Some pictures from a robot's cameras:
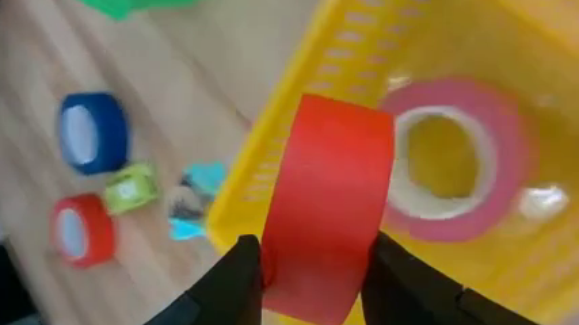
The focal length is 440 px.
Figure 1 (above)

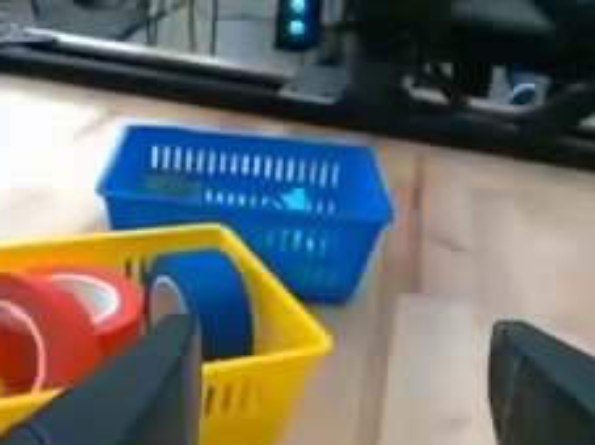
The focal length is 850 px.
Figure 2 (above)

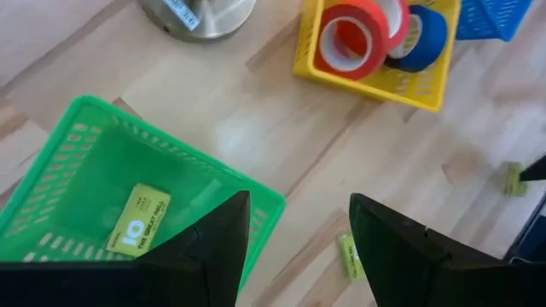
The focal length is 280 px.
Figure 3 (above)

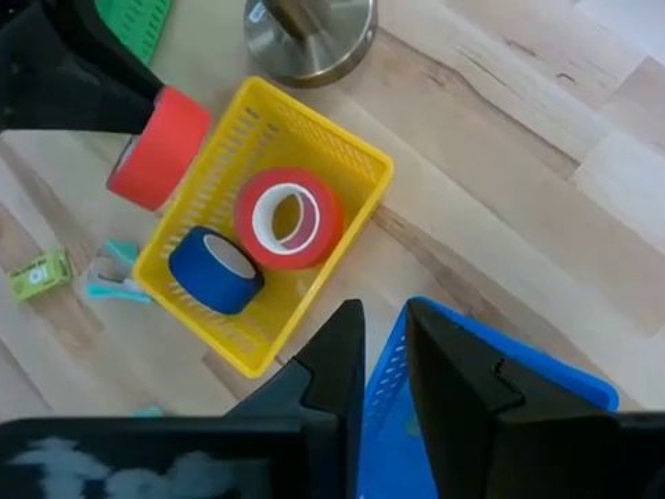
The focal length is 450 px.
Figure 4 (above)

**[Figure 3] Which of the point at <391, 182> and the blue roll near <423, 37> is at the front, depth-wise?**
the blue roll near <423, 37>

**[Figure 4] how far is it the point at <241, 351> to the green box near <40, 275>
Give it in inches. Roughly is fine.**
8 in

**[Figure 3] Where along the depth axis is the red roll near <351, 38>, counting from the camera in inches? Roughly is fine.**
9 in

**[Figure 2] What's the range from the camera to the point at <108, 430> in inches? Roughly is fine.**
3 in

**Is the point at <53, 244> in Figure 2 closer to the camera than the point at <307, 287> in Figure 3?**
nope

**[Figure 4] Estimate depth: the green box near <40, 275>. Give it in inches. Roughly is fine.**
15 in

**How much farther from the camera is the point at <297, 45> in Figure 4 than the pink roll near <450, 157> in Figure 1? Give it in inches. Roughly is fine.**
5 in

